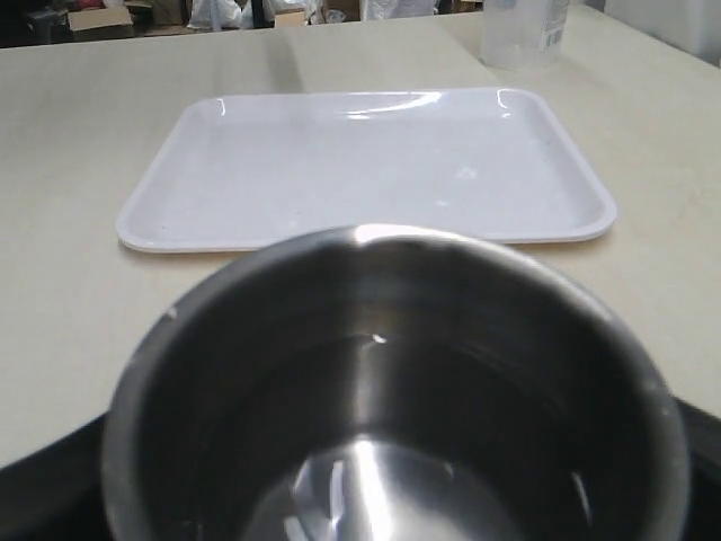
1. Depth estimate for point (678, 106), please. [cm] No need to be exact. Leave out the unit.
43
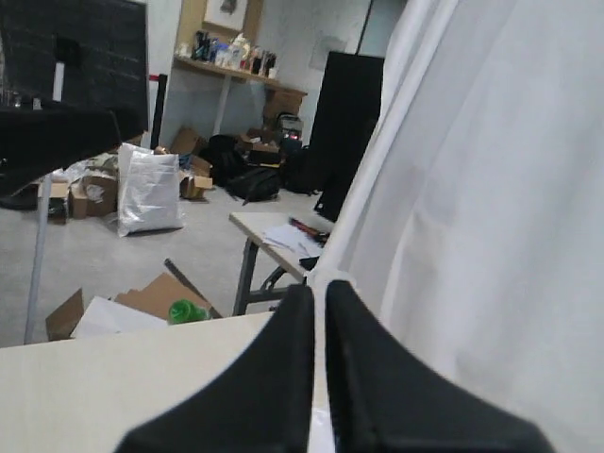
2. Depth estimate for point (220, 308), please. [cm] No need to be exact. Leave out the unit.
256
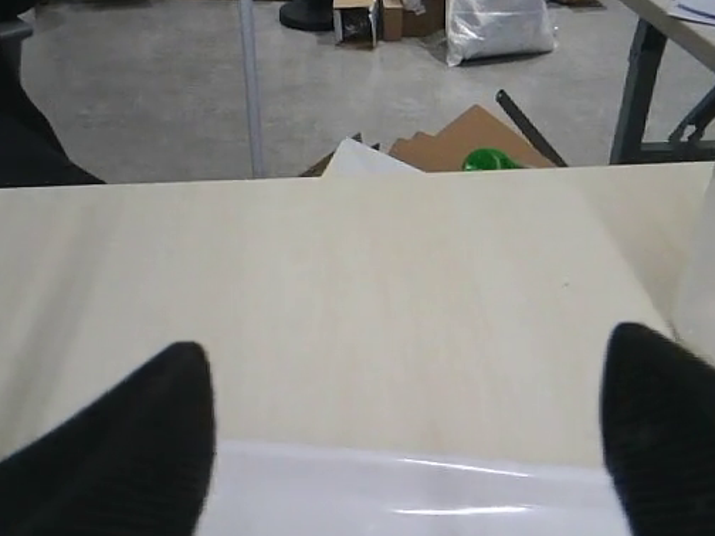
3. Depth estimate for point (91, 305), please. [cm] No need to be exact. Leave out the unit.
38
